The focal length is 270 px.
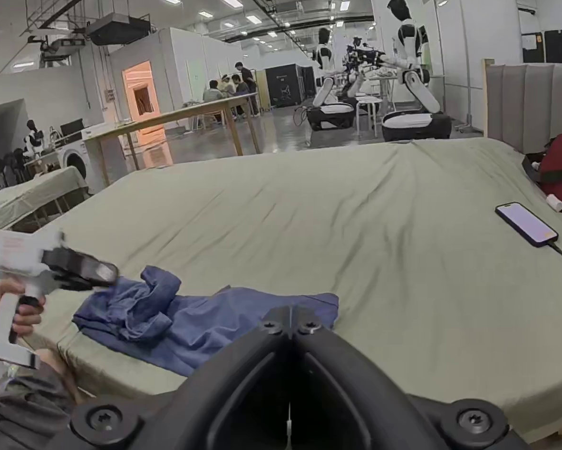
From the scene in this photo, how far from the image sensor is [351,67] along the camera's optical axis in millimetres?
3315

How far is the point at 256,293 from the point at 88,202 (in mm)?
1188

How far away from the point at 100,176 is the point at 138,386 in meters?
2.86

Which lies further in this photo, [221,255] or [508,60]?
[508,60]

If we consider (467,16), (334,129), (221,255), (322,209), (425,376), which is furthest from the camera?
(334,129)

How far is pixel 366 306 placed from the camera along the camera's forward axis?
0.37 metres

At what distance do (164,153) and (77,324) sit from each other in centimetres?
513.2

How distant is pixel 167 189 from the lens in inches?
40.83

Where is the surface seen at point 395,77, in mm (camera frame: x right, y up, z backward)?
(1558, 1970, -3056)

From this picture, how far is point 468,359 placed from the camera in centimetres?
25.4

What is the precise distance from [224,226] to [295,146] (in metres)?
2.88

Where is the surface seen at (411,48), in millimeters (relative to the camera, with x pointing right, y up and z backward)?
(1174, 1551, -1869)

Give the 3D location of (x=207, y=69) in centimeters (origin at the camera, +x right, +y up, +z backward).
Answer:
(-231.8, 471.2, -715.9)

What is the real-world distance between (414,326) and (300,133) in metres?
3.99

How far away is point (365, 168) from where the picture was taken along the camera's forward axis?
0.87 metres

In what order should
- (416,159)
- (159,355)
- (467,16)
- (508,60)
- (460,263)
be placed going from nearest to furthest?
(159,355) → (460,263) → (416,159) → (508,60) → (467,16)

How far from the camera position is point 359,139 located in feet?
10.12

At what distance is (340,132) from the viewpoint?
3673 mm

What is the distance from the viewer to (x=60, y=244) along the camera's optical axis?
13.08 inches

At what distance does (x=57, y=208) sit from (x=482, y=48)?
14.805ft

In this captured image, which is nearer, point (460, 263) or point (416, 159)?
point (460, 263)

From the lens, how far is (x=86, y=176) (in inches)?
96.65
